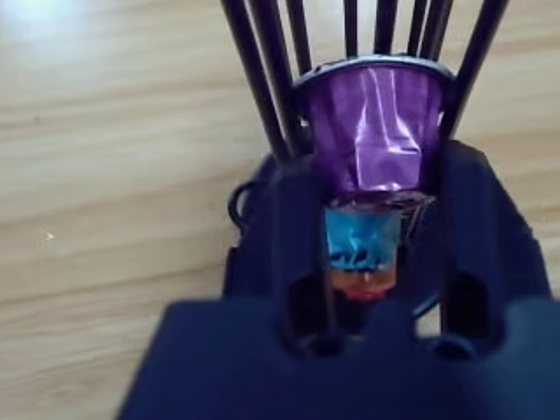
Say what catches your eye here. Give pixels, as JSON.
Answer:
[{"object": "blue capsule", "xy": [363, 244]}, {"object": "purple capsule", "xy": [375, 123]}]

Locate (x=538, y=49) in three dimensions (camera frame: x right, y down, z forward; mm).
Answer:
(146, -92, 272)

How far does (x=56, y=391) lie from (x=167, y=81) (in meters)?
0.156

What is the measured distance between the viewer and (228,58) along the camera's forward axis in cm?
29.5

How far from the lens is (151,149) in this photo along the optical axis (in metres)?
0.282

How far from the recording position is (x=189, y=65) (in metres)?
0.296

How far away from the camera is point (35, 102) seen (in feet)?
0.979

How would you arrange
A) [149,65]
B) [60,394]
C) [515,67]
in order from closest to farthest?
[60,394] → [515,67] → [149,65]

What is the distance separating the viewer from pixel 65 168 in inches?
11.18

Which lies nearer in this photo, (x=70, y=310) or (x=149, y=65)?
(x=70, y=310)

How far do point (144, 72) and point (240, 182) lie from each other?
0.085m

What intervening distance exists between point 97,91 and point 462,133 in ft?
0.640

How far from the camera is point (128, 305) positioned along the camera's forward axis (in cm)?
25.8

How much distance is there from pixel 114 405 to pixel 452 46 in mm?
242

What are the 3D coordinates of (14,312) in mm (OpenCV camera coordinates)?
(-116, 45, 264)

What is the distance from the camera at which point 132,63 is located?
0.300m

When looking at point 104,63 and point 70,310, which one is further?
point 104,63

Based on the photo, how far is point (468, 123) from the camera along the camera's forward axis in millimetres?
264
